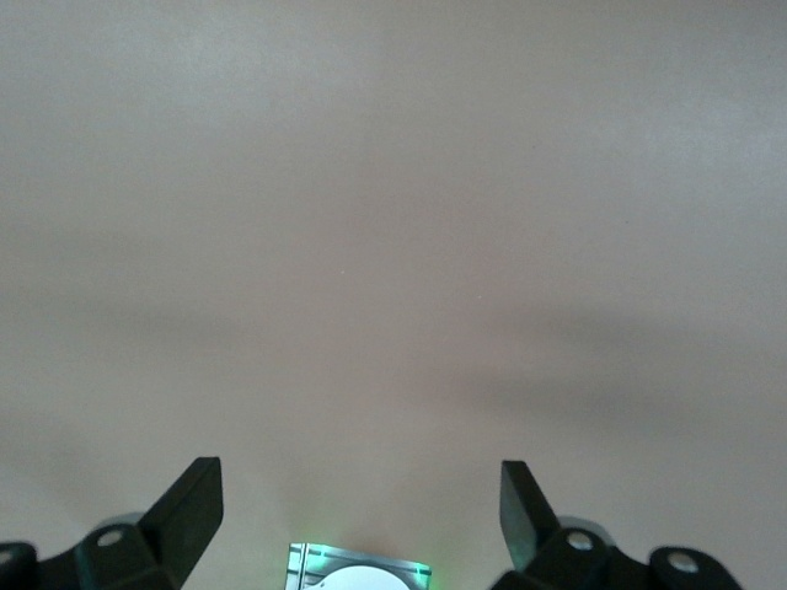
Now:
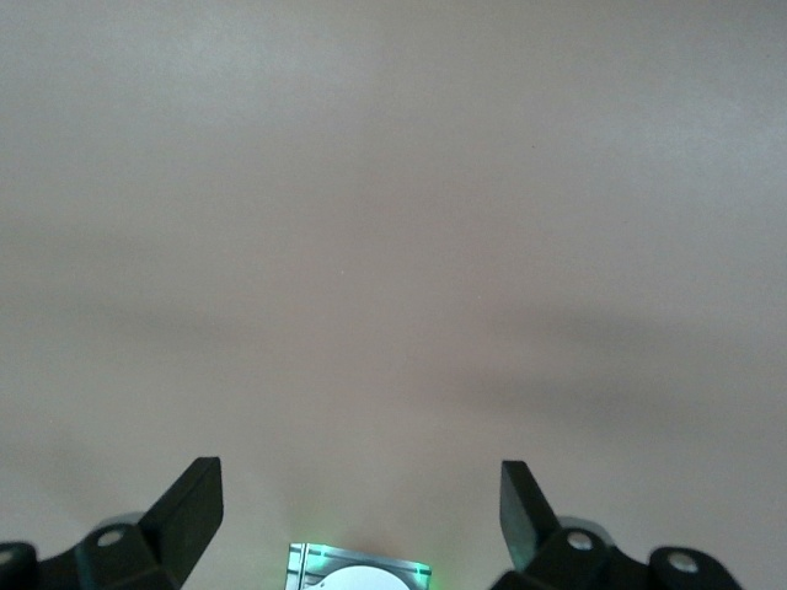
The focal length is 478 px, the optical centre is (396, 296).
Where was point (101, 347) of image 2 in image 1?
[101, 347]
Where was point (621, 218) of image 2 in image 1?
[622, 218]
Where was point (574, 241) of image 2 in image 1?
[575, 242]
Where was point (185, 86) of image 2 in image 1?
[185, 86]
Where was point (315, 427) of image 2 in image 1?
[315, 427]
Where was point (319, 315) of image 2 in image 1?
[319, 315]
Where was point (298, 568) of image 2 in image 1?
[298, 568]
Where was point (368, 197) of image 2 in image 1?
[369, 197]
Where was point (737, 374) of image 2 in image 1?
[737, 374]
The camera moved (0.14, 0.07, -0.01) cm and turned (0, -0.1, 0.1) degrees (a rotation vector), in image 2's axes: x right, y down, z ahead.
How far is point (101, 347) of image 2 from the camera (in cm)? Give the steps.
In image 1: (101, 347)
Lens distortion: small
Corrected for the turn = (101, 347) rotated by (0, 0.1, -0.1) degrees = (102, 347)
Shift in x = 102 - 101 = 1 px, too small to triangulate
Depth by eye: about 58.7 cm
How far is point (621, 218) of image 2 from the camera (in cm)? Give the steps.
In image 1: (622, 218)
Lens distortion: small
Corrected for the turn = (622, 218) rotated by (0, 0.1, -0.1) degrees = (623, 218)
Shift in x = 623 - 621 = 2 px, too small to triangulate
Depth by eye: about 51.0 cm
